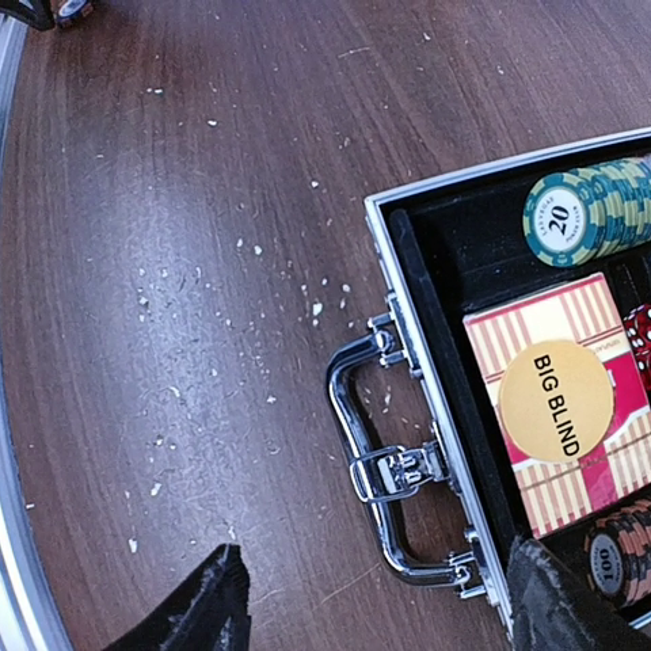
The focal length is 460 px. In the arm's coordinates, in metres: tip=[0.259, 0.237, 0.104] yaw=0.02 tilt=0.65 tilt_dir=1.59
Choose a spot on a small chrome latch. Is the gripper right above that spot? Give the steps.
Small chrome latch: at (391, 474)
Spot straight below the gripper: (380, 508)
Error right in the picture ~ 0.003 m
Error up in the picture ~ 0.016 m
Picture right, in the arm's axes = (cos(yaw), sin(yaw)) = (cos(0.02), sin(0.02)) = (1.000, 0.020)
Picture up, in the arm's axes = (-sin(yaw), cos(yaw)) = (-0.020, 1.000)
Move = error right * picture right + error up * picture up = 0.003 * (1.000, 0.020) + 0.016 * (-0.020, 1.000) = (0.003, 0.016) m
Target = tip + move = (0.259, 0.237) + (0.003, 0.016) = (0.262, 0.253) m
Distance to move = sqrt(0.003**2 + 0.016**2) = 0.016 m
Lined up (within 0.02 m)? 0.016 < 0.02, so yes
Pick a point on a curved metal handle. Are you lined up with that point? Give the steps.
Curved metal handle: at (368, 349)
Spot straight below the gripper: (380, 508)
Error right in the picture ~ -0.004 m
Error up in the picture ~ 0.063 m
Picture right, in the arm's axes = (cos(yaw), sin(yaw)) = (cos(0.02), sin(0.02)) = (1.000, 0.020)
Picture up, in the arm's axes = (-sin(yaw), cos(yaw)) = (-0.020, 1.000)
Move = error right * picture right + error up * picture up = -0.004 * (1.000, 0.020) + 0.063 * (-0.020, 1.000) = (-0.005, 0.063) m
Target = tip + move = (0.259, 0.237) + (-0.005, 0.063) = (0.254, 0.300) m
Distance to move = sqrt((-0.005)**2 + 0.063**2) = 0.063 m
Lined up (within 0.02 m)? 0.063 >= 0.02, so no
